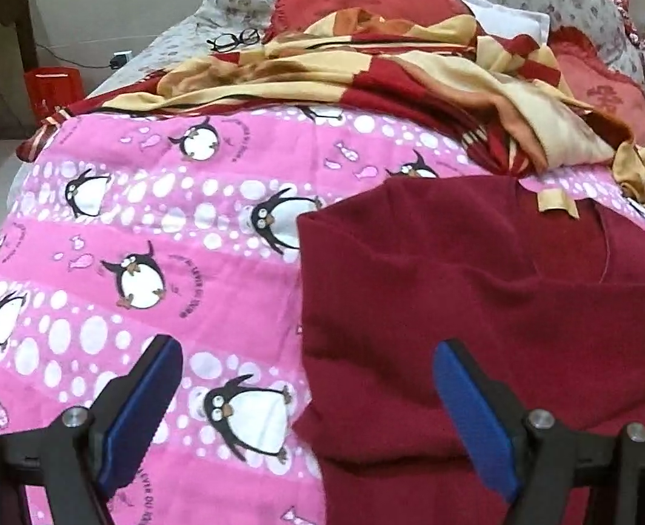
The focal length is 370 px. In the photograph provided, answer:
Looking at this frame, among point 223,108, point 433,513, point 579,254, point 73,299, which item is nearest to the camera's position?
point 433,513

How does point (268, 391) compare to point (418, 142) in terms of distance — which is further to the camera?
point (418, 142)

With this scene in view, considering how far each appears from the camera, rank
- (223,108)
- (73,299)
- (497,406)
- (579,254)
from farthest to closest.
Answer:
(223,108) > (579,254) > (73,299) > (497,406)

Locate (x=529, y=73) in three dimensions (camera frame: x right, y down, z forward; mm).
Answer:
(312, -273, 438)

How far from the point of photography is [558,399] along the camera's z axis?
208 millimetres

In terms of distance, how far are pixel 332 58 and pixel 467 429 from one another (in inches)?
16.04

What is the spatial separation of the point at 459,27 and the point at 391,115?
9.94 inches

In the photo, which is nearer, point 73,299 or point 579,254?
point 73,299

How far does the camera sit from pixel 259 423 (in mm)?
202

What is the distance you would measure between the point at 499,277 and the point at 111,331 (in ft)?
0.884

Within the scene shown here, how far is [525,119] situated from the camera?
0.997 feet

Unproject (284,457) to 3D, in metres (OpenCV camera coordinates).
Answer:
(-0.021, 0.113, 0.193)

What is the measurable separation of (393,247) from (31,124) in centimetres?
180.2

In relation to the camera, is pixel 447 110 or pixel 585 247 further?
pixel 447 110

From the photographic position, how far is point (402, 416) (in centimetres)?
19.9

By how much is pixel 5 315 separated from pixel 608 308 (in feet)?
1.527

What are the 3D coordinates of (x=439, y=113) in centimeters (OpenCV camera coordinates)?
(11.6, -14.4, 33.2)

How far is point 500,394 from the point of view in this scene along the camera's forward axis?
8.4 cm

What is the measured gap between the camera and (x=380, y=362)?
0.700 feet

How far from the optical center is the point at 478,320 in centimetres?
23.7

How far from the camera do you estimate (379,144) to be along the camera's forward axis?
12.20 inches

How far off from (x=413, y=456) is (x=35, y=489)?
0.223m

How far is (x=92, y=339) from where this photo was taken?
0.647 ft
